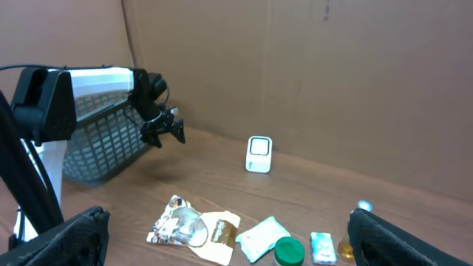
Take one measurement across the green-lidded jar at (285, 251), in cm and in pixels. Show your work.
Real size ~ 6.5 cm
Edge pixels: (274, 251), (304, 251)
Apparent size = 304 - 274 = 30 px
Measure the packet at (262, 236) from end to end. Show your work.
Real size ~ 12.6 cm
Edge pixels: (242, 251), (280, 224)
Apparent size = sqrt((280 - 242)**2 + (251 - 224)**2) = 47 px
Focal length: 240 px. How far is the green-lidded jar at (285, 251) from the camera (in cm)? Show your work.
Distance = focal length * real size / apparent size = 240 * 6.5 / 30 = 52.0 cm
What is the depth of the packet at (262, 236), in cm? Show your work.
Distance = focal length * real size / apparent size = 240 * 12.6 / 47 = 64.3 cm
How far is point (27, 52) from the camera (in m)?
0.864
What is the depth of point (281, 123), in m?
0.959
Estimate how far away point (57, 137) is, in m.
0.443
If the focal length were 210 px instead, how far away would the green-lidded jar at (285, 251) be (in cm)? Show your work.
Distance = focal length * real size / apparent size = 210 * 6.5 / 30 = 45.5 cm
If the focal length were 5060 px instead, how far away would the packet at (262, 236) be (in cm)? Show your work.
Distance = focal length * real size / apparent size = 5060 * 12.6 / 47 = 1356.5 cm
